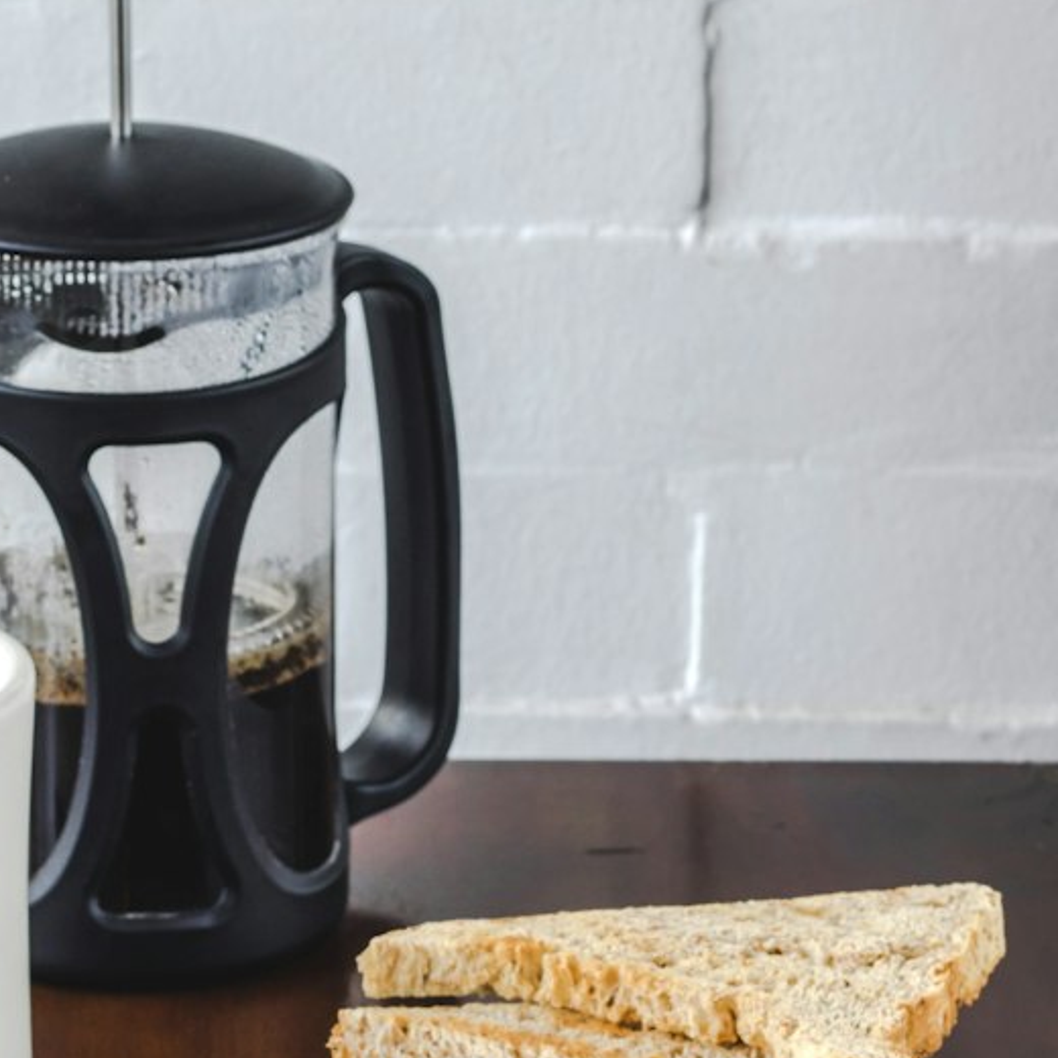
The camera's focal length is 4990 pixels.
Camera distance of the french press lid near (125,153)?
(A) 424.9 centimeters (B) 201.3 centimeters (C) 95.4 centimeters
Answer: C
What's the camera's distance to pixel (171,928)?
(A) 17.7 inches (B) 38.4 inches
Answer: B
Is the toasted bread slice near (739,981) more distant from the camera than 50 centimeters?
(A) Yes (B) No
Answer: A
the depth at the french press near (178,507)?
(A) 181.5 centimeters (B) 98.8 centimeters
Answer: B
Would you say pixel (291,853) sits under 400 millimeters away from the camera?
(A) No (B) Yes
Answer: A
